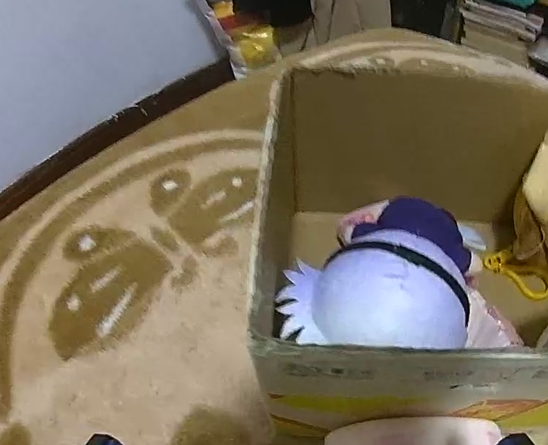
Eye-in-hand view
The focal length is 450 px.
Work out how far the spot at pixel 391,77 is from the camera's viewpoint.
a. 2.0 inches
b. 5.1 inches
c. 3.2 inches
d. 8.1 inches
d.
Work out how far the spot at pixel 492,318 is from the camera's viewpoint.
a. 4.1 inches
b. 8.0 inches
b.
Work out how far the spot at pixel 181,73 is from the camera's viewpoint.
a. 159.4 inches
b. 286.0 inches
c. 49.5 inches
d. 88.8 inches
c.
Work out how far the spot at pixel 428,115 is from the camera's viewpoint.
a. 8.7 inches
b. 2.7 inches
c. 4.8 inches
a.
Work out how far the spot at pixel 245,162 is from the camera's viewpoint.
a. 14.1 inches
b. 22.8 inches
a.
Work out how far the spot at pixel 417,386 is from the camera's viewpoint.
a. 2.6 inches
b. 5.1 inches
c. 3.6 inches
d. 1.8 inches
b.
